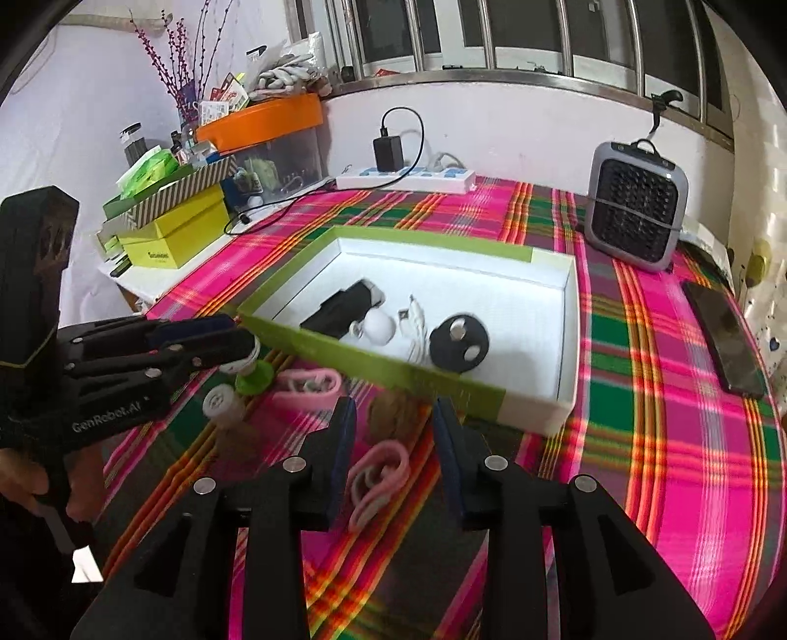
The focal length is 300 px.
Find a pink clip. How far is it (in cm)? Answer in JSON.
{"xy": [301, 400], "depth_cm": 18.1}
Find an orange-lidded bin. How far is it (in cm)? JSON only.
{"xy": [274, 118], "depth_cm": 43.3}
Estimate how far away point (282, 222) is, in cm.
45.1
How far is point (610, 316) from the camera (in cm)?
21.3
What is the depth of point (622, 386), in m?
0.164
